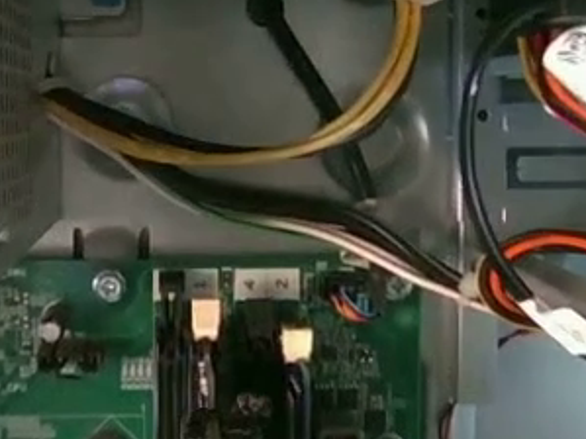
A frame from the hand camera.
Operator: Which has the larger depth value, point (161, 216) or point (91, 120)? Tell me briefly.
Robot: point (161, 216)
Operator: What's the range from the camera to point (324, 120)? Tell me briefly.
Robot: It's 207 millimeters away.
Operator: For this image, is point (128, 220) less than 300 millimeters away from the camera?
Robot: Yes.
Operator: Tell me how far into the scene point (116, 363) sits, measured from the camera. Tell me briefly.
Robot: Depth: 198 millimeters.
